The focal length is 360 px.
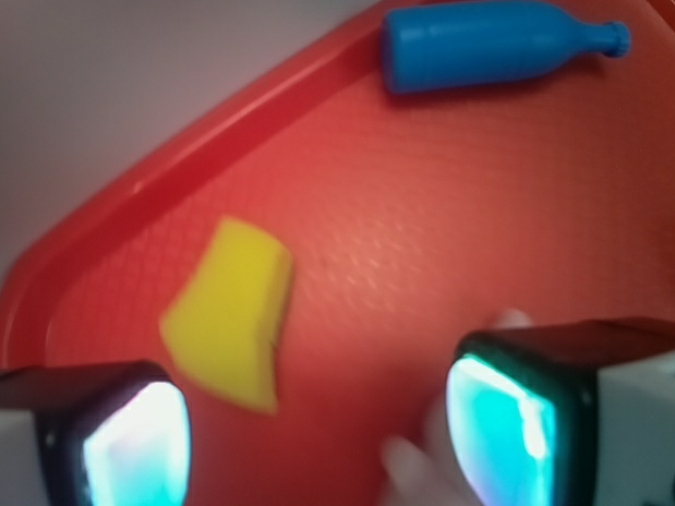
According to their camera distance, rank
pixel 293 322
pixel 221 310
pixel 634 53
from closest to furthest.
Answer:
pixel 221 310 < pixel 293 322 < pixel 634 53

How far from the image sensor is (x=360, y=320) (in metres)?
0.142

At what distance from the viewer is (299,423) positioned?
13.4 centimetres

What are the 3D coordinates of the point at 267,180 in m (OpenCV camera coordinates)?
(-0.029, -0.031, 0.152)

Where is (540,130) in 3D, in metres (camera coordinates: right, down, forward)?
(0.090, -0.054, 0.158)

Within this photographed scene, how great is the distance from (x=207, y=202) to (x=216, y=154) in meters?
0.020

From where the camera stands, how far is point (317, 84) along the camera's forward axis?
15.4cm

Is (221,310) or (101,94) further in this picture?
(101,94)

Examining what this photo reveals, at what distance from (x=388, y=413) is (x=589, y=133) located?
0.151 meters

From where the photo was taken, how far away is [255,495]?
0.129 meters

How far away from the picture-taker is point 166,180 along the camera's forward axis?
0.143m

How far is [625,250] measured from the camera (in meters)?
0.149

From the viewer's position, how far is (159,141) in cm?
14.4

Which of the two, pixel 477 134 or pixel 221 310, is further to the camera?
pixel 477 134

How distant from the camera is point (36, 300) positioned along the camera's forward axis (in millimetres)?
133

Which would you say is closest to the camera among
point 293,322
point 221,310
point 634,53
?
point 221,310

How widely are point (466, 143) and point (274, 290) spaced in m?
0.103

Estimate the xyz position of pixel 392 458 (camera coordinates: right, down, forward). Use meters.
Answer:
(0.017, 0.065, 0.111)

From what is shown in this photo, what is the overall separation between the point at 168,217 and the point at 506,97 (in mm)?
158

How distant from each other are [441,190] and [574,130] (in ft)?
0.228

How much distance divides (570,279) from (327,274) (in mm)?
100

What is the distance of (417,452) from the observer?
0.368 ft
